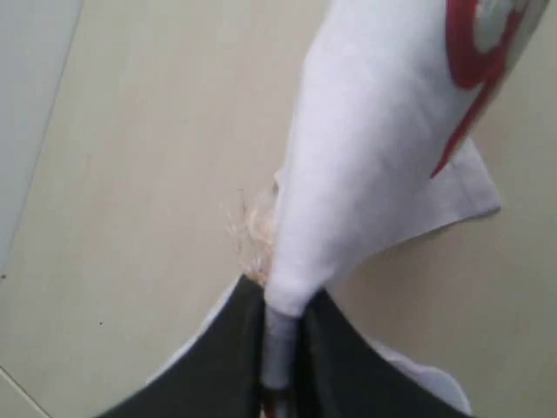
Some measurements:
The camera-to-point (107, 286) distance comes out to 557 mm.
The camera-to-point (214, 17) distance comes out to 495 mm.
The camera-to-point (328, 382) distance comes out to 68 mm.
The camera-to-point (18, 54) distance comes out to 545 mm.
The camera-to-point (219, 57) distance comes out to 490 mm.
